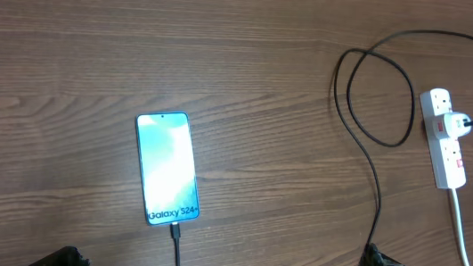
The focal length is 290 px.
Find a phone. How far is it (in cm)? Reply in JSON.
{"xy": [163, 128], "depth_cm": 41.6}
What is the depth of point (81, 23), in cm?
40.3
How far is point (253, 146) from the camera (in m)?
0.47
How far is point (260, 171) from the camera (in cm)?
47.1
